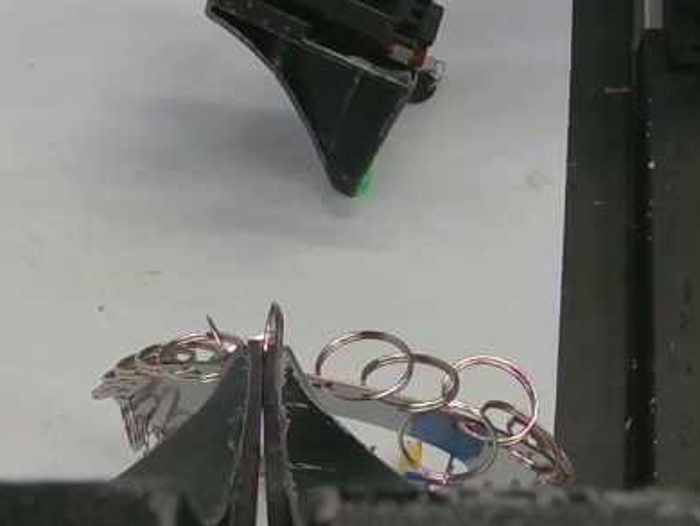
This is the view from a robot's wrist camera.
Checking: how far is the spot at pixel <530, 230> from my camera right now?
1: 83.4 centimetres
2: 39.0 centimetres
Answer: 2
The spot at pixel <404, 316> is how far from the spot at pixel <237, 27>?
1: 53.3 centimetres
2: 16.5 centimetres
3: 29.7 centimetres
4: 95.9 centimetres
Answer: 2
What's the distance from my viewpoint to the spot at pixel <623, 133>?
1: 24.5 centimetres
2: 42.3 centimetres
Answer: 2
